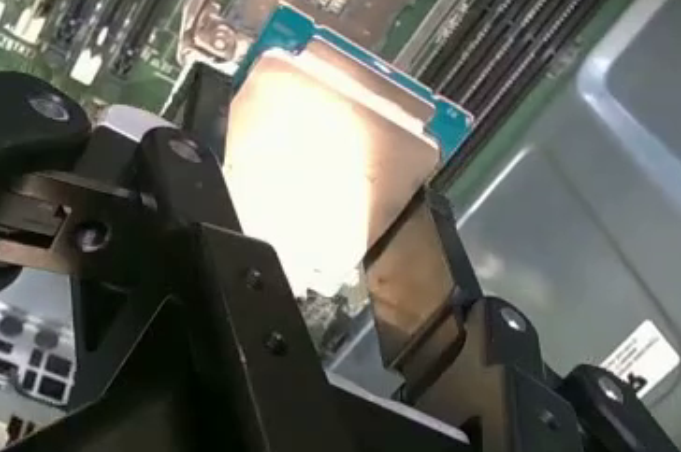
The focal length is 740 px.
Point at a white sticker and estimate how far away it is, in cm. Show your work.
Position in the image: (648, 359)
Edges: (624, 341), (661, 378)
Apparent span = sqrt((661 - 624)^2 + (378 - 341)^2) = 52 px
Real span: about 1.3 cm
Depth = focal length * real span / apparent span = 740 * 1.3 / 52 = 18.5 cm
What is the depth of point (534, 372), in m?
0.109
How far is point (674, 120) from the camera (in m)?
0.218
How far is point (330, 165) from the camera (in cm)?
14.3
